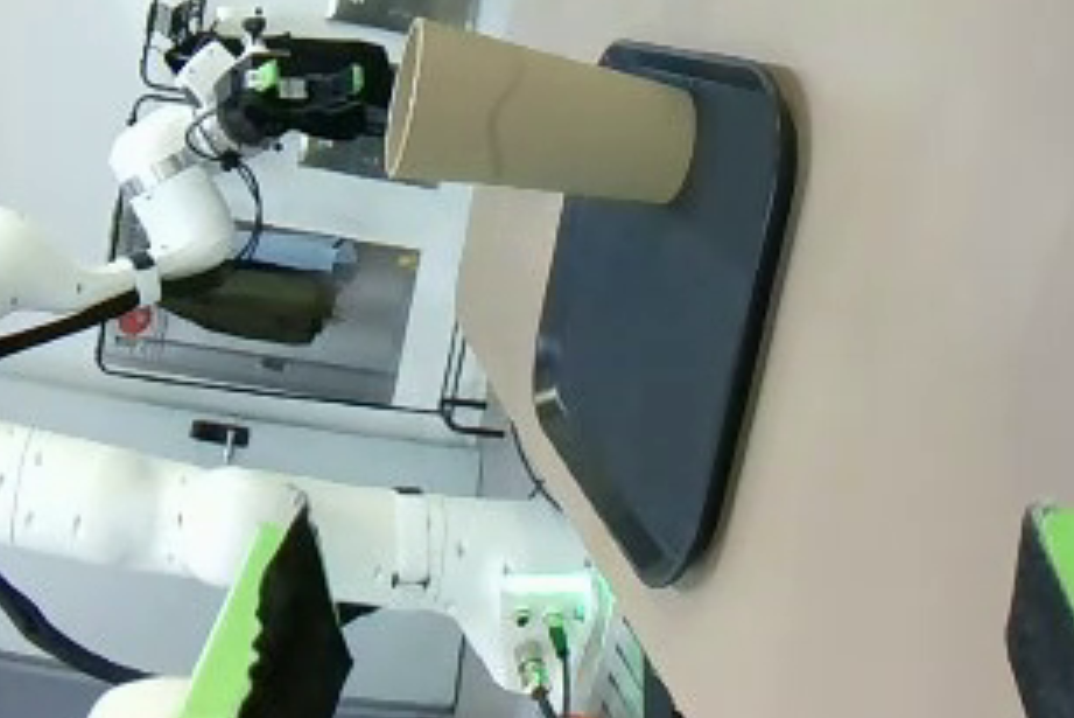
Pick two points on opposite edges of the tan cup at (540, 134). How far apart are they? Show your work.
Actual span ≈ 6.8 cm
Endpoints: (530, 186), (556, 59)
Span in the image = √((556 − 530)² + (186 − 59)²) = 130 px
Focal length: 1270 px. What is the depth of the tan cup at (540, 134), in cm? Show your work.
Depth = focal length × actual span ÷ span in the image = 1270 × 6.8 ÷ 130 = 66.4 cm
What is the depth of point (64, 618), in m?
4.151
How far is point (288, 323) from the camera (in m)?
4.377
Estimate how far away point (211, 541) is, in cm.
100.7
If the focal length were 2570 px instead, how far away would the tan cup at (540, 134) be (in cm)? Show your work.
Depth = focal length × actual span ÷ span in the image = 2570 × 6.8 ÷ 130 = 134.4 cm
